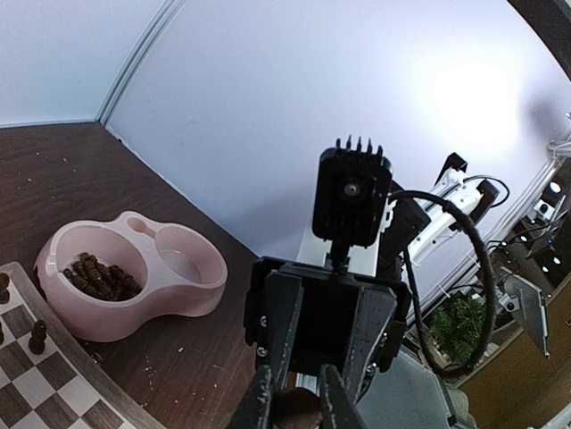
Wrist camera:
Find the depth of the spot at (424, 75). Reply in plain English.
Roughly 60.1 centimetres.
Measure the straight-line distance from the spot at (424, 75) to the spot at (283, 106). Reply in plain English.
roughly 34.3 centimetres
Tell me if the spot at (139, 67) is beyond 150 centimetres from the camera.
no
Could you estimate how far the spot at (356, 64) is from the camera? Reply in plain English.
Its depth is about 61.4 centimetres.
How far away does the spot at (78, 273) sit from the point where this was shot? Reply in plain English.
It's 30.5 centimetres away.
